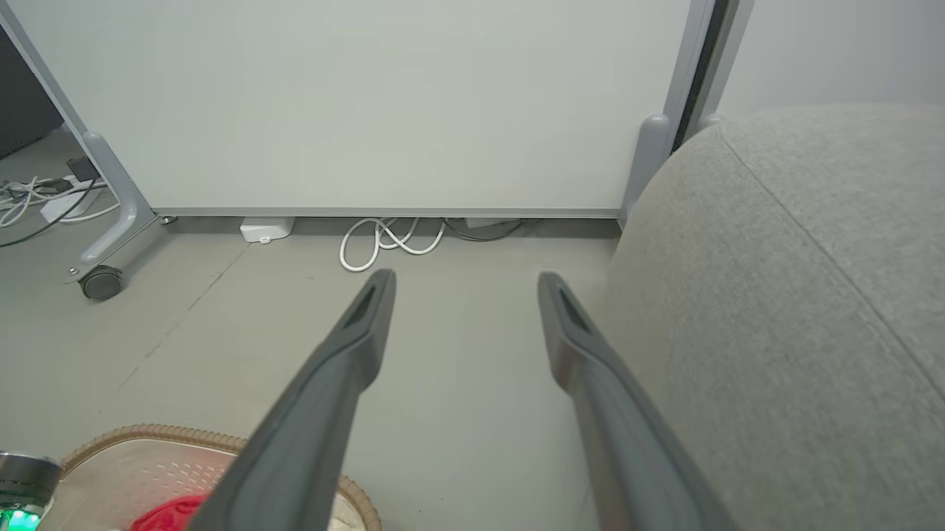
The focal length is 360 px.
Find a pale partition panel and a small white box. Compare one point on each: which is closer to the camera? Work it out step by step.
Pale partition panel: at (384, 103), depth ~ 54.2 cm
Small white box: at (266, 230), depth ~ 73.9 cm
Depths: 54.2 < 73.9
Answer: pale partition panel
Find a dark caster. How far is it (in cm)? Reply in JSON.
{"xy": [102, 282], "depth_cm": 62.9}
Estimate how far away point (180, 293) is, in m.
0.644
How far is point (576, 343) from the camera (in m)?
0.079
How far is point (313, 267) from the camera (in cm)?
67.9
